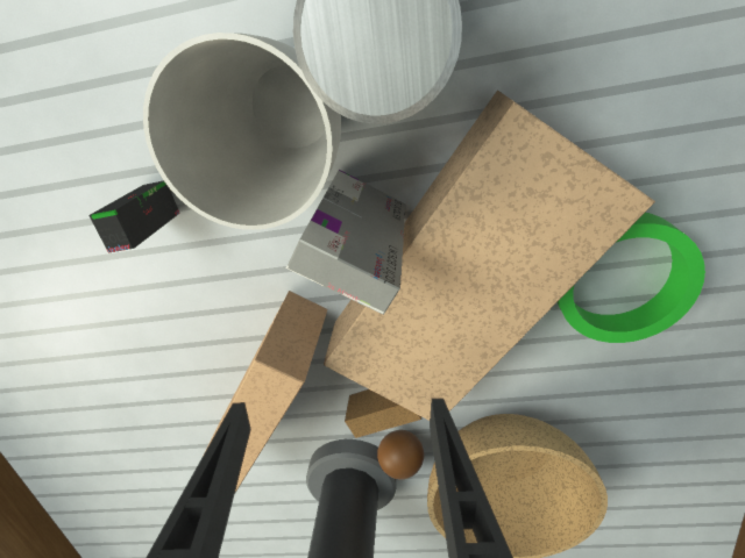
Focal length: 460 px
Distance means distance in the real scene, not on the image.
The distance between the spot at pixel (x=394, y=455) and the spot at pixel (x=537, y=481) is 0.148 metres.
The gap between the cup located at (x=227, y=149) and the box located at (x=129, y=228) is 0.069 metres.
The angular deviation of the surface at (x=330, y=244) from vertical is 0 deg.
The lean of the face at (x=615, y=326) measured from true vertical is 1 deg.
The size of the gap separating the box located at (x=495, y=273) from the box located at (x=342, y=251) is 0.006 metres.
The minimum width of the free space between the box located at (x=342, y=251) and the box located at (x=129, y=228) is 0.117 metres.
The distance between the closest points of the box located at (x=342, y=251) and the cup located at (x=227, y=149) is 0.007 metres.
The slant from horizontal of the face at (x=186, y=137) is 85 deg.
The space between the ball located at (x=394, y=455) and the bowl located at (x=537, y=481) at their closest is 0.011 metres.
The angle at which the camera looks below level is 61 deg.
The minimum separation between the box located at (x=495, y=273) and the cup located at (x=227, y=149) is 0.066 metres.
